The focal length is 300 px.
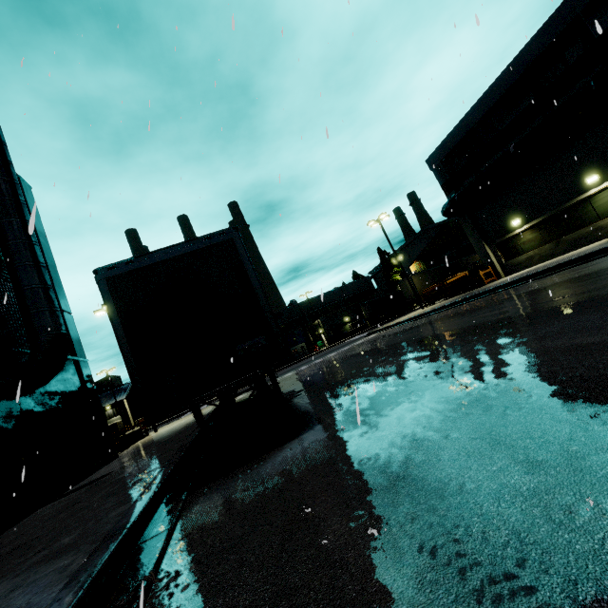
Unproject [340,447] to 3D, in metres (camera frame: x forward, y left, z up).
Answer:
(3.85, -0.46, -1.82)

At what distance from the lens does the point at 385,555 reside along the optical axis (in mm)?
1814

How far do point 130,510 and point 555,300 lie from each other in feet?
30.0

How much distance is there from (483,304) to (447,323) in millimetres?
2484

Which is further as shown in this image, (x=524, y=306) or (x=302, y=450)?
(x=524, y=306)

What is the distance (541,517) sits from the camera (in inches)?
63.1

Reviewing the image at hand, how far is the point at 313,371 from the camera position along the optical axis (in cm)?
1716

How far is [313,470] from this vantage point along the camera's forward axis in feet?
11.5

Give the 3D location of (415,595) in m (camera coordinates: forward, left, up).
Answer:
(1.49, -0.55, -1.42)

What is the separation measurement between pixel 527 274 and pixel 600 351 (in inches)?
560

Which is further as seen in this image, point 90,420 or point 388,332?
point 388,332

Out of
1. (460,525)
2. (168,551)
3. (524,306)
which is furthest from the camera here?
(524,306)

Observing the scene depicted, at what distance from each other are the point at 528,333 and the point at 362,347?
14137mm

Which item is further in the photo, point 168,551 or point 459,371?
point 459,371

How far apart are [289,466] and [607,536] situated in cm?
323

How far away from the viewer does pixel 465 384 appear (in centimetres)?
413

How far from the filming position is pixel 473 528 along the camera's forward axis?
1724 mm

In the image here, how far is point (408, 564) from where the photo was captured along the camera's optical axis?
1.68 m

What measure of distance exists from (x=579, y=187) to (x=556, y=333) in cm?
1744

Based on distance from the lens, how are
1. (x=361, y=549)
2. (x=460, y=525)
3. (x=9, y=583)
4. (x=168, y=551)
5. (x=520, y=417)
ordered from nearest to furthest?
(x=460, y=525), (x=361, y=549), (x=520, y=417), (x=168, y=551), (x=9, y=583)

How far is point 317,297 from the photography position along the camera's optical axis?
202ft

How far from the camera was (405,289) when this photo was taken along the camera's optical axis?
36.7m

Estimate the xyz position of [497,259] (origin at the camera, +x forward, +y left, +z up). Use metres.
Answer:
(22.14, -14.08, 3.22)
